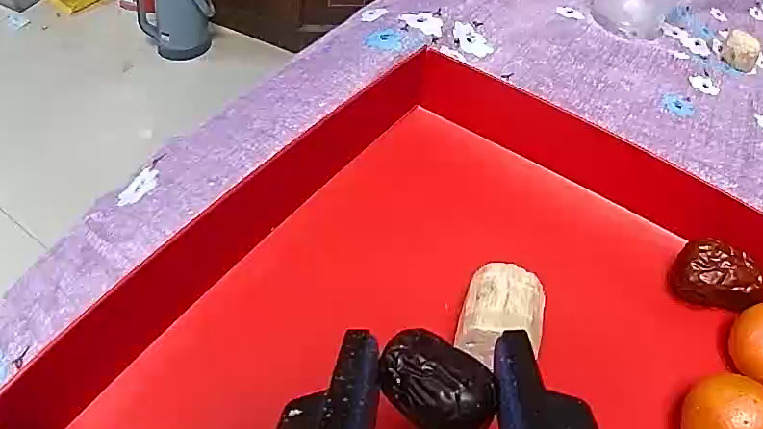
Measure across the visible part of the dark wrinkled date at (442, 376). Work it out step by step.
Actual span ≈ 1.8 cm
Edge pixels: (413, 425), (459, 349)
Apparent span = √((459 - 413)² + (425 - 349)²) = 89 px
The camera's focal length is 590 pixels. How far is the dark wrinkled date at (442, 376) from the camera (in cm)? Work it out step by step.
Depth = focal length · actual span / apparent span = 590 · 1.8 / 89 = 11.9 cm
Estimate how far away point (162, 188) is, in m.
0.222
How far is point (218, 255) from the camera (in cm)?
19.2
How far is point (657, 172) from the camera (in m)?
0.243
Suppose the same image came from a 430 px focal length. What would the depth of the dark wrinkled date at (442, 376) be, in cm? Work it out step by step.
Depth = focal length · actual span / apparent span = 430 · 1.8 / 89 = 8.7 cm
